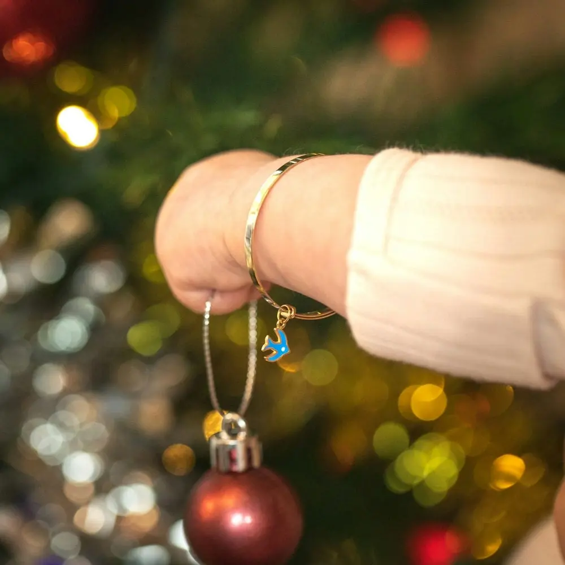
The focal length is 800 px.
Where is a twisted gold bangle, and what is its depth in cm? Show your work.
Position in the image: (282, 309)
Edge pixels: (272, 175), (280, 356)
Apparent size = √((280 - 272)² + (356 - 175)²) = 181 px
True size ≈ 5.0 cm
Depth = focal length · true size / apparent size = 800 · 5.0 / 181 = 22.1 cm
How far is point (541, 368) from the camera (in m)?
0.186
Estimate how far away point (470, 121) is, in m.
0.288
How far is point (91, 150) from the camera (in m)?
0.321
